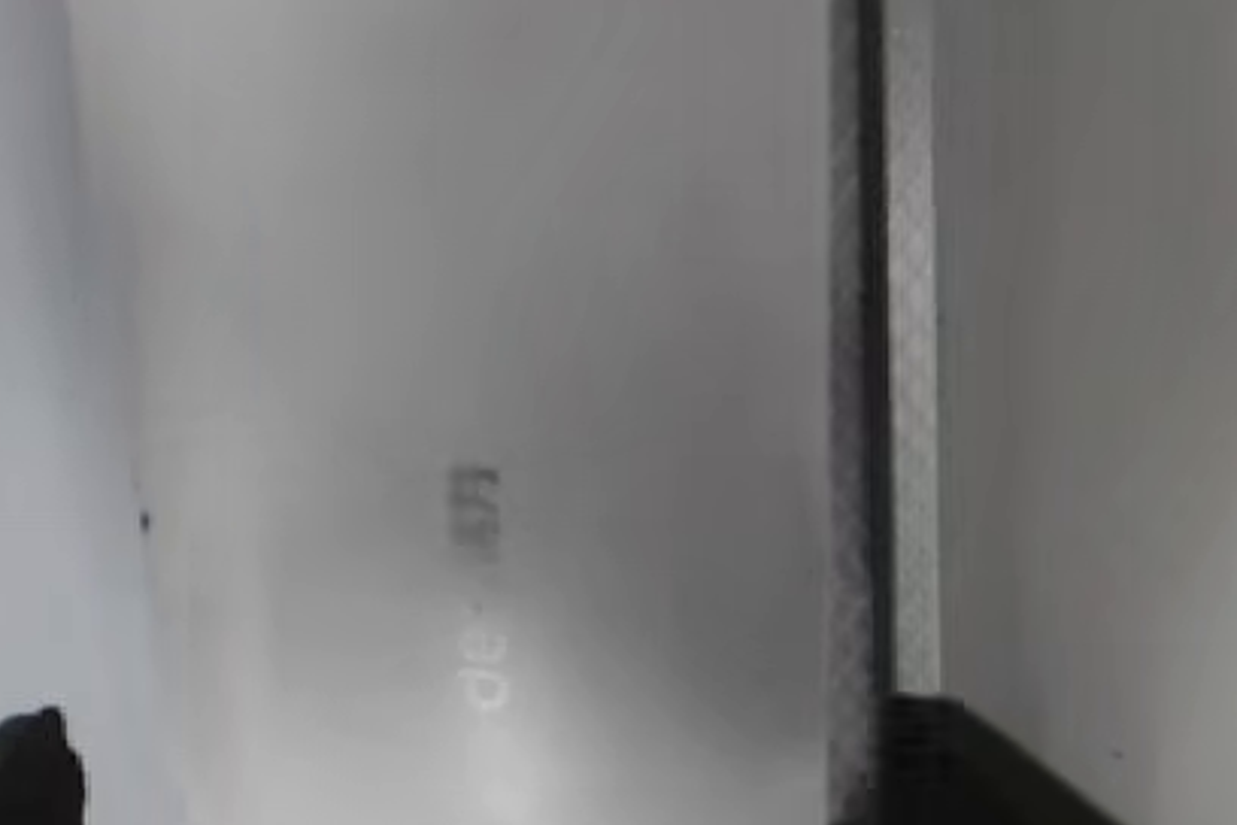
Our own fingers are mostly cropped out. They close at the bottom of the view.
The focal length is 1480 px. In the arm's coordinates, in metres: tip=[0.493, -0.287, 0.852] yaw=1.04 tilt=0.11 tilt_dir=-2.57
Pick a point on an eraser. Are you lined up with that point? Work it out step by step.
Eraser: at (465, 426)
Going straight down, the gripper lands at: (485, 705)
Error right in the picture ≈ -0.002 m
Error up in the picture ≈ 0.025 m
Picture right, in the arm's axes = (cos(yaw), sin(yaw)) = (cos(1.04), sin(1.04)) = (0.506, 0.862)
Picture up, in the arm's axes = (-sin(yaw), cos(yaw)) = (-0.862, 0.506)
Move = error right * picture right + error up * picture up = -0.002 * (0.506, 0.862) + 0.025 * (-0.862, 0.506) = (-0.023, 0.011) m
New position = tip + move = (0.493, -0.287) + (-0.023, 0.011) = (0.470, -0.276) m
Distance to move = sqrt((-0.023)^2 + 0.011^2) = 0.025 m
Lined up (within 0.02 m)? 0.025 >= 0.02, so no
